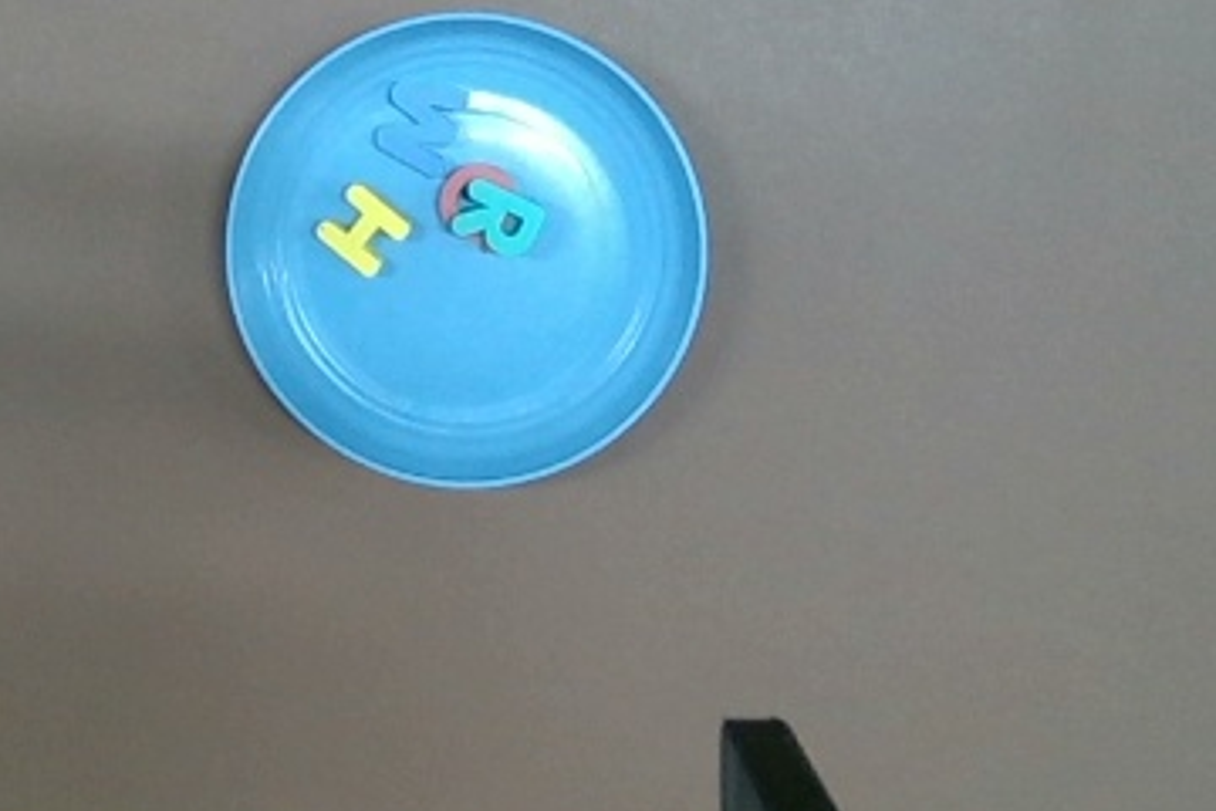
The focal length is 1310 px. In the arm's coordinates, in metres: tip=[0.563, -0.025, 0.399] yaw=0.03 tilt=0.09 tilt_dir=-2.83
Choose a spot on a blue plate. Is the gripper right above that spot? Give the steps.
Blue plate: at (491, 380)
Going straight down, the gripper lands at: (475, 274)
Error right in the picture ≈ 0.007 m
Error up in the picture ≈ -0.046 m
Picture right, in the arm's axes = (cos(yaw), sin(yaw)) = (cos(0.03), sin(0.03)) = (1.000, 0.030)
Picture up, in the arm's axes = (-sin(yaw), cos(yaw)) = (-0.030, 1.000)
Move = error right × picture right + error up × picture up = 0.007 × (1.000, 0.030) + (-0.046) × (-0.030, 1.000) = (0.008, -0.046) m
New position = tip + move = (0.563, -0.025) + (0.008, -0.046) = (0.571, -0.071) m
Length of the move = √(0.008² + (-0.046)²) = 0.047 m
Lined up (within 0.02 m)? 0.047 ≥ 0.02, so no
